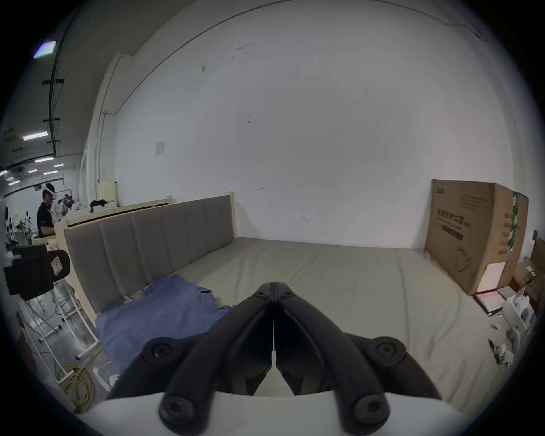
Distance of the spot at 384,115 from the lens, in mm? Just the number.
749
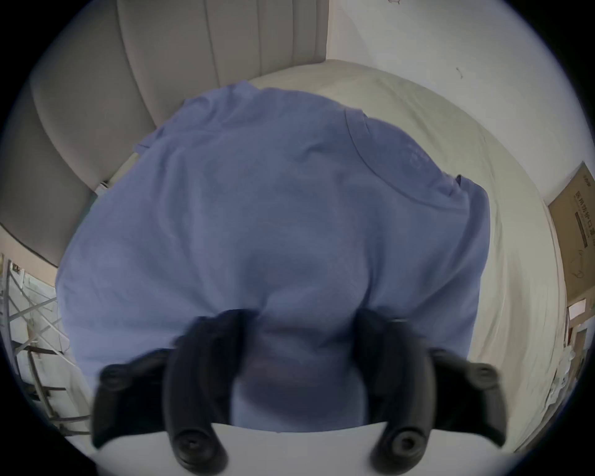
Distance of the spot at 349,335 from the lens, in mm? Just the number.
124
